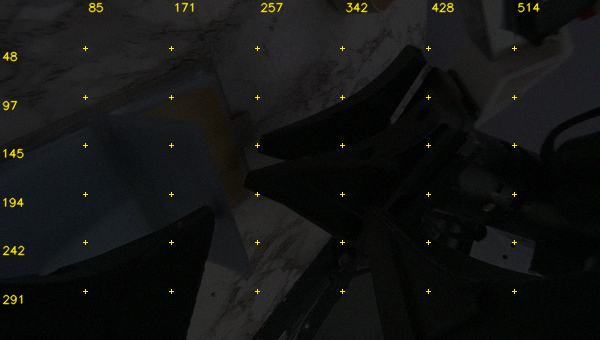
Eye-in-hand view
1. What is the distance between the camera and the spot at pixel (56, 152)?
132 mm
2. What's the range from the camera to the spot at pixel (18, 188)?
123 mm
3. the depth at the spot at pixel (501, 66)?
137 mm
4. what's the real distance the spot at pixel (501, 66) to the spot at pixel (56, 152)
201 mm
